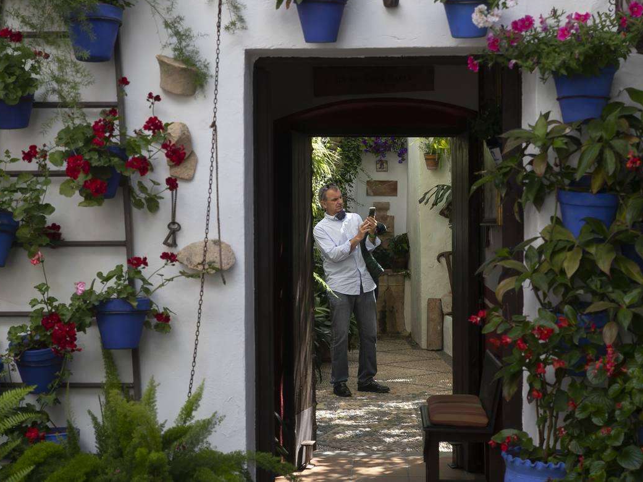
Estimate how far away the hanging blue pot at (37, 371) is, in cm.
322.1
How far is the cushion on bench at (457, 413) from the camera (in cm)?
436.3
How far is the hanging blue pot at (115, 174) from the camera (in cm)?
322.5
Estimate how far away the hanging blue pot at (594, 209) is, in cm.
304.5
